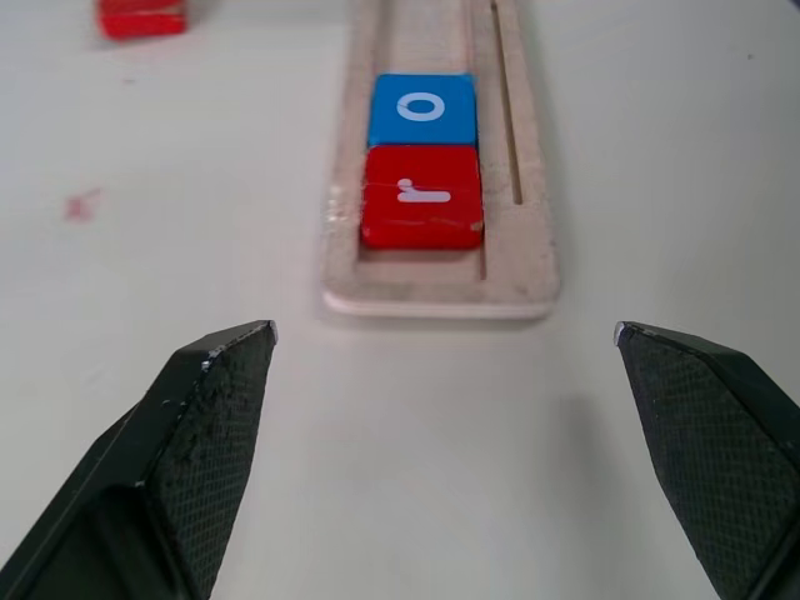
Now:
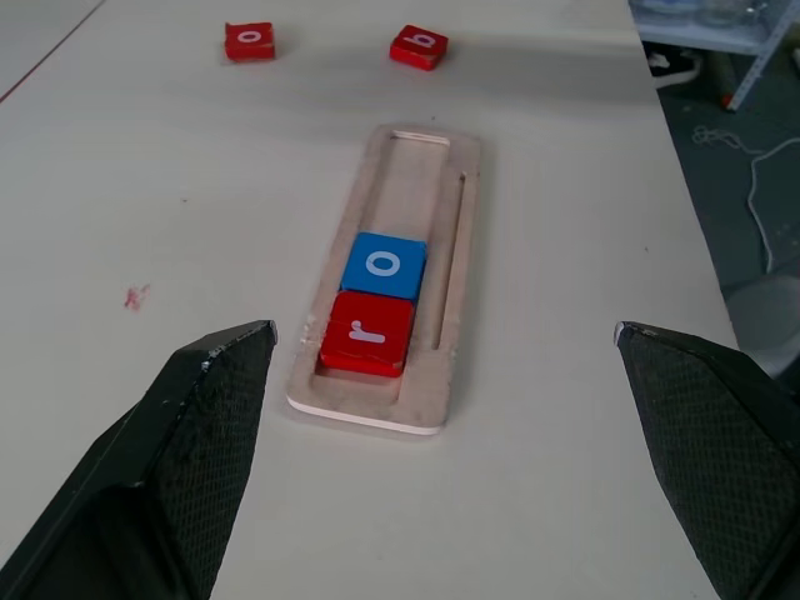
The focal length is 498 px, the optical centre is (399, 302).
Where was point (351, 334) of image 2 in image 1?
[401, 196]
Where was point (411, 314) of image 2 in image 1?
[476, 163]
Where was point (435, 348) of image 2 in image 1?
[519, 202]
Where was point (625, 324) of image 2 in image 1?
on the gripper
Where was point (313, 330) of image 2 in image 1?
[343, 204]
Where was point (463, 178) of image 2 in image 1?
[494, 5]
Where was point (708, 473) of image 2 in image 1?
on the gripper
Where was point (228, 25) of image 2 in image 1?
out of view
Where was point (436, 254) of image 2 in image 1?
[487, 90]
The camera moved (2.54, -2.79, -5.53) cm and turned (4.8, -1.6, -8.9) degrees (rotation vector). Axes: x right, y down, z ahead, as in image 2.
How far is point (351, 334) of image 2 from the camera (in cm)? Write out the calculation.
Match in image 1: (401, 196)
Lens distortion: small
Corrected for the turn = (401, 196) rotated by (-4.8, 1.6, 8.9) degrees = (428, 241)
Parallax in y = 241 - 334 = -93 px
Pixels from centre = 241 - 302 = -61 px
Depth = (focal length * move down - pixels from centre * move ahead) / parallax = (498 * (-2.79) - (-61) * (-5.53)) / (-93) = (-1389.42 - 337.33) / (-93) = -1726.75 / (-93) = 18.6 cm
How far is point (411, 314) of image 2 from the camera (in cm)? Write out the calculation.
Match in image 1: (476, 163)
Lens distortion: small
Corrected for the turn = (476, 163) rotated by (-4.8, 1.6, 8.9) degrees = (506, 221)
Parallax in x = 506 - 411 = 95 px
Pixels from centre = 506 - 399 = 107 px
Depth = (focal length * move right - pixels from centre * move ahead) / parallax = (498 * 2.54 - 107 * (-5.53)) / 95 = (1264.92 - (-591.71)) / 95 = 1856.63 / 95 = 19.5 cm
